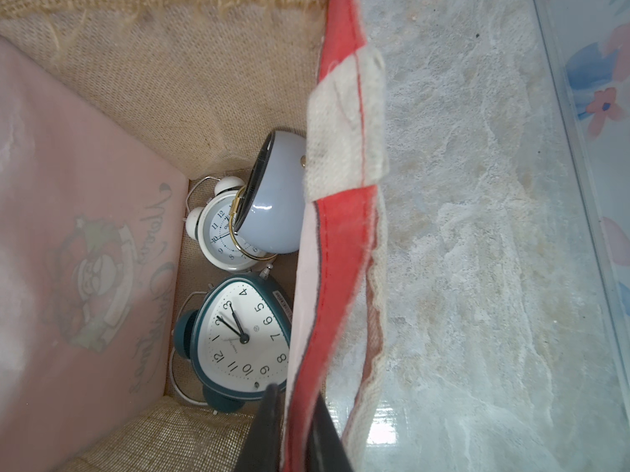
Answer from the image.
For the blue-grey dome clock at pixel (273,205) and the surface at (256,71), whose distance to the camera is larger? blue-grey dome clock at pixel (273,205)
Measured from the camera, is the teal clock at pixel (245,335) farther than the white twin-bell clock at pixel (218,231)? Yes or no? No
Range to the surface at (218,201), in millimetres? 288
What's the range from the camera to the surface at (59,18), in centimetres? 12.8
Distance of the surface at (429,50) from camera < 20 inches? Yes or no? Yes
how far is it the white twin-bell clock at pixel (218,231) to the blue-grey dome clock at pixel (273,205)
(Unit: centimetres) 11.4
